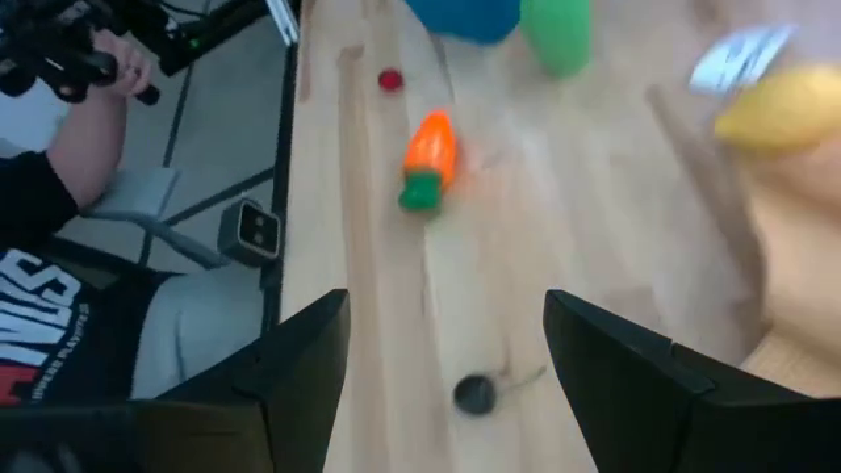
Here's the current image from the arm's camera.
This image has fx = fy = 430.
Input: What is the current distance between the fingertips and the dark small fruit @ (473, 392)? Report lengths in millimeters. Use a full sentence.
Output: The gap from the gripper tips to the dark small fruit @ (473, 392) is around 156 mm.
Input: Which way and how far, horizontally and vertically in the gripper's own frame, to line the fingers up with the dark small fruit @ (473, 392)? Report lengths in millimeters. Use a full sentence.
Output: In the gripper frame, pointing the fingers straight at the dark small fruit @ (473, 392) calls for a shift of 22 mm right and 116 mm down.
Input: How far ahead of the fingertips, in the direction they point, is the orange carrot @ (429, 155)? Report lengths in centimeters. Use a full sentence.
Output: The orange carrot @ (429, 155) lies ahead of the gripper tips, along the gripper axis, by 22.2 cm.
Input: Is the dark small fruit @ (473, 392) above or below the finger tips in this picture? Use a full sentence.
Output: In the picture, the dark small fruit @ (473, 392) is below the finger tips.
